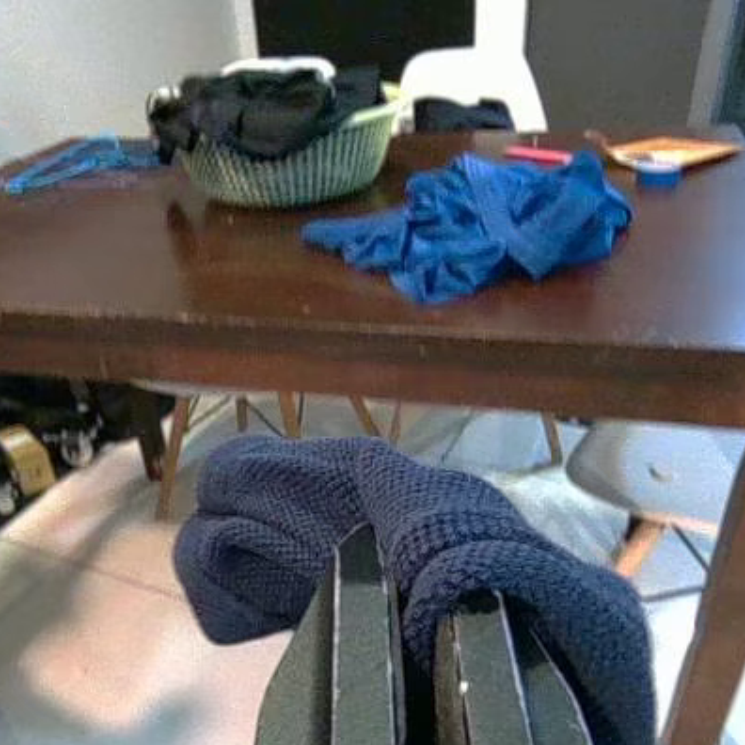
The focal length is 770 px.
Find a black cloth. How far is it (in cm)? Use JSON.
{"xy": [268, 113], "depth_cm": 69.7}
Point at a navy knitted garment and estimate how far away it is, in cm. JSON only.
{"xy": [279, 499], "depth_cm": 12.9}
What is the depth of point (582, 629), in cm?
8.4
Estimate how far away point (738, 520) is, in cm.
52.6
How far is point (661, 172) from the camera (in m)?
0.77
